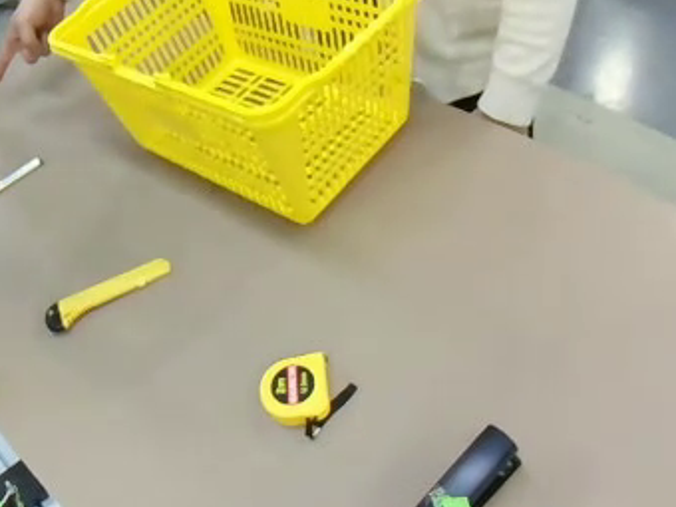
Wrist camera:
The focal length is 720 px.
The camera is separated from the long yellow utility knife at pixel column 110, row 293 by 721 millimetres.
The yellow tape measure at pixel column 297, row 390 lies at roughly 607 millimetres from the camera.
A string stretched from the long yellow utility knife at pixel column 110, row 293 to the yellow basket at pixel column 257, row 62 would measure 375 millimetres.
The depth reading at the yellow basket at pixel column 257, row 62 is 917 millimetres.
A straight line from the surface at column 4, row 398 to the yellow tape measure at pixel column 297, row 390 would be 312 millimetres long.
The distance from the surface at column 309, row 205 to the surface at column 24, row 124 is 509 millimetres.
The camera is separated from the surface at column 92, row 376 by 671 millimetres.
